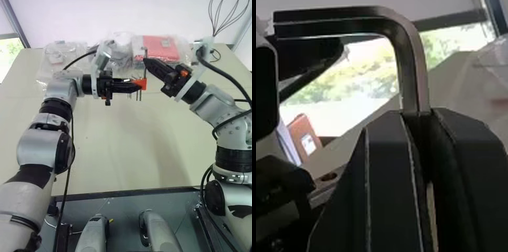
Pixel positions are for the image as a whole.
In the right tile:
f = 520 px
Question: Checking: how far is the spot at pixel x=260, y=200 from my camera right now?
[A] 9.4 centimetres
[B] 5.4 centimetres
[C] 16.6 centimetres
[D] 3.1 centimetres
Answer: C

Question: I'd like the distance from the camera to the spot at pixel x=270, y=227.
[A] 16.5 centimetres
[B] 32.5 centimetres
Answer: A

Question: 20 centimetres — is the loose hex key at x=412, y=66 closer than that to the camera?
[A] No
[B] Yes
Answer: B

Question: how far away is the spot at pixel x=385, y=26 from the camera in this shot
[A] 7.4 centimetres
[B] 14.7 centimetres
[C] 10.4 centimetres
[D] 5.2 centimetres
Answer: C

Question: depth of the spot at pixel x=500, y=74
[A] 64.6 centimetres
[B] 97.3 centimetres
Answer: A

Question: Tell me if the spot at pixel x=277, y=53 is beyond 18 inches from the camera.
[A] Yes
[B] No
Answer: B

